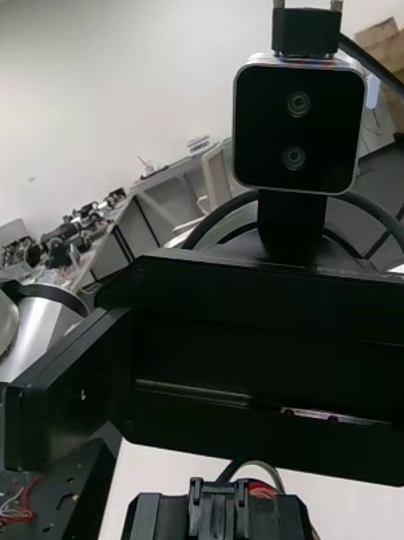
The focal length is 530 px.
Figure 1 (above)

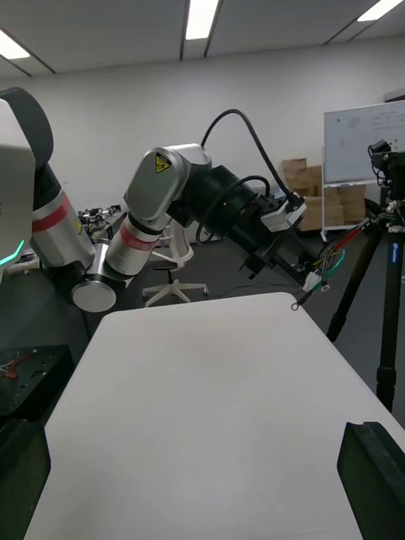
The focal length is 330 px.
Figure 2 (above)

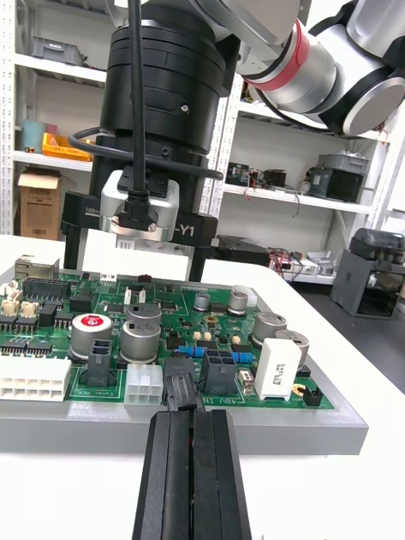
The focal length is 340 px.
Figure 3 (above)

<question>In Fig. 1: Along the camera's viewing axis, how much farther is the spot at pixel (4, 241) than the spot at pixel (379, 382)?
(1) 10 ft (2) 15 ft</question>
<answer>2</answer>
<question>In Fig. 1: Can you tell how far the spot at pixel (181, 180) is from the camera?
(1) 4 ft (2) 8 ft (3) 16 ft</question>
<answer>3</answer>
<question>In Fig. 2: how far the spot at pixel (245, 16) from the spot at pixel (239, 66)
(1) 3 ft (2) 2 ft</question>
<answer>1</answer>
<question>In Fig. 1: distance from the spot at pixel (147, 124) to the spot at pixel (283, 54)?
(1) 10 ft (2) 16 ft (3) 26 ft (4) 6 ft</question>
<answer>2</answer>
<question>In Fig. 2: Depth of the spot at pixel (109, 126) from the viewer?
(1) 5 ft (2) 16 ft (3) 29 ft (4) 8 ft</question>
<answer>2</answer>
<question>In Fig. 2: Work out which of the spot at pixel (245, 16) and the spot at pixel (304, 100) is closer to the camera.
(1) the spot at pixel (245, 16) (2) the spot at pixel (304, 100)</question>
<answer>1</answer>
